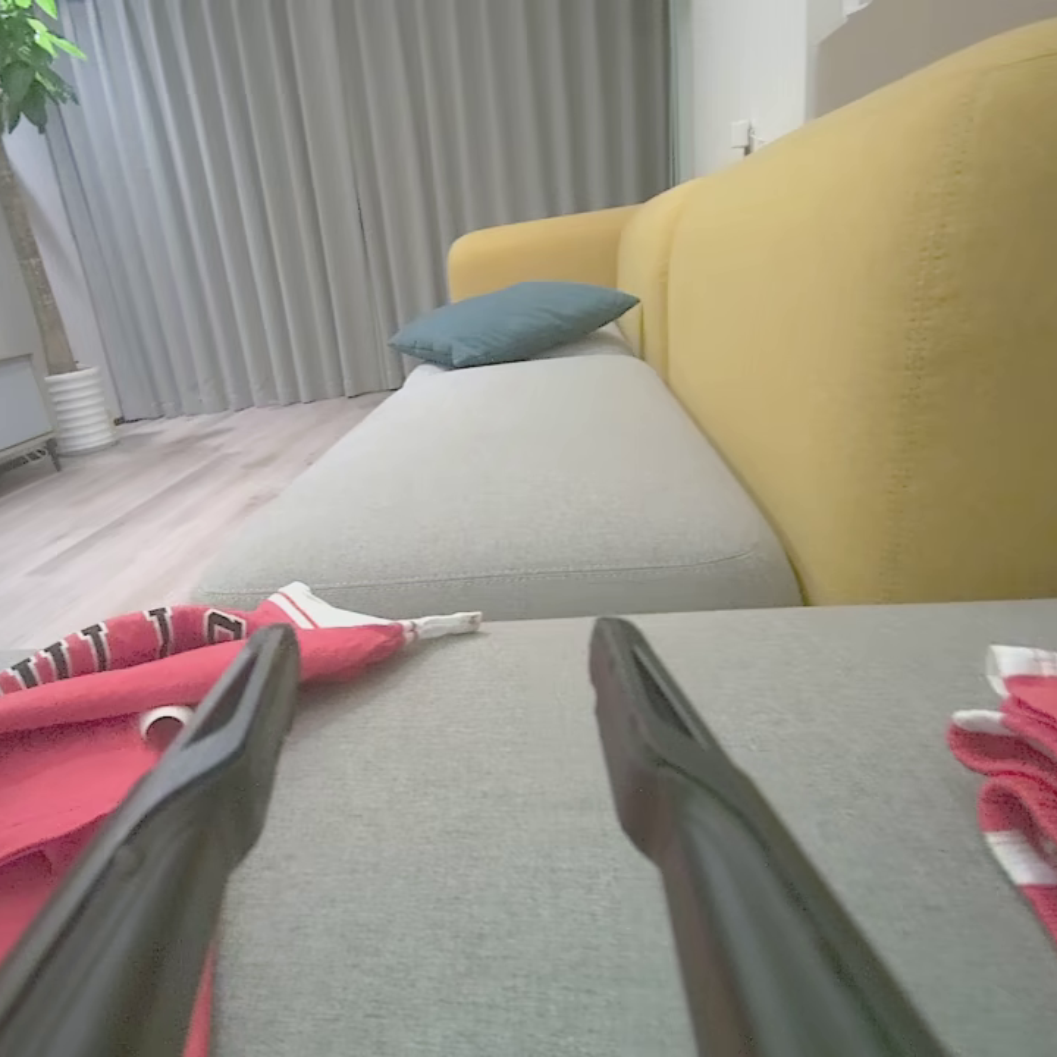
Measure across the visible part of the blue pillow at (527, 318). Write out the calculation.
Actual size: about 52.1 cm
Endpoints: (408, 355), (620, 291)
Apparent size = sqrt((620 - 408)^2 + (355 - 291)^2) = 221 px
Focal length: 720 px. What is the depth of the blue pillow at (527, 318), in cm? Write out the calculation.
Depth = focal length * actual size / apparent size = 720 * 52.1 / 221 = 169.7 cm
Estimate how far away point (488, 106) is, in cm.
319.2
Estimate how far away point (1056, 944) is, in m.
0.195
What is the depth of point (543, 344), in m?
1.649
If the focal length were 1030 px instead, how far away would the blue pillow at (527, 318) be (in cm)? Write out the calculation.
Depth = focal length * actual size / apparent size = 1030 * 52.1 / 221 = 242.8 cm
